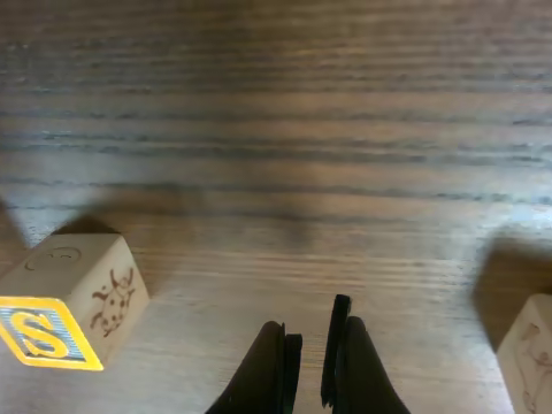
camera-to-pixel (284, 119) distance ... 3.8 inches
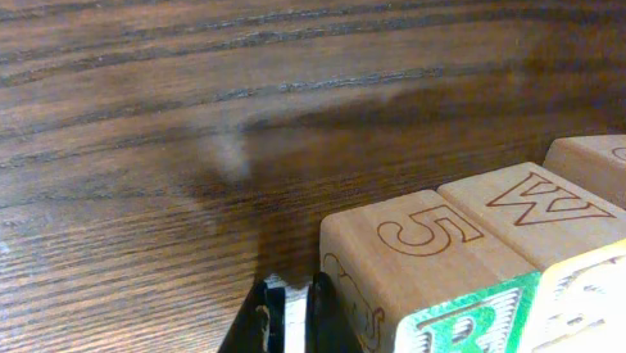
camera-to-pixel (354, 102) distance ... 3.3 inches
